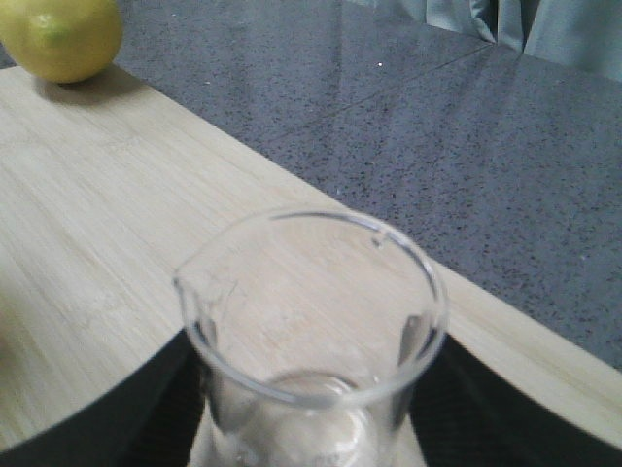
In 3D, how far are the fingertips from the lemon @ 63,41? Around 22.5 centimetres.
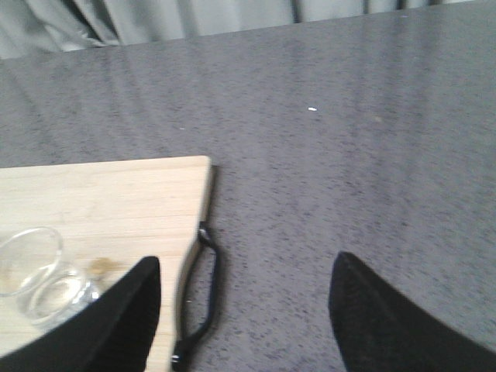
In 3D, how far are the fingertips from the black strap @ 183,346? Around 14.9 centimetres.
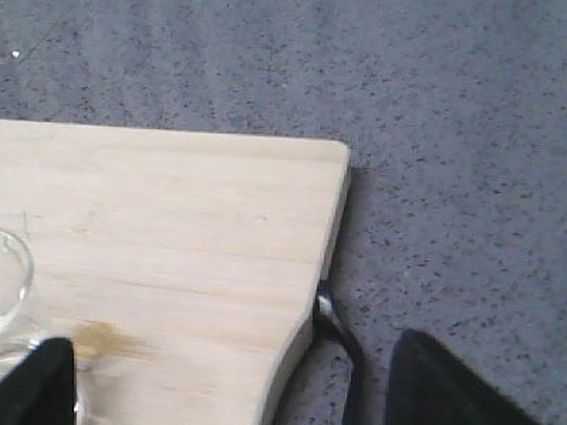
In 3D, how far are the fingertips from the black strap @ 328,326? Around 12.7 centimetres.
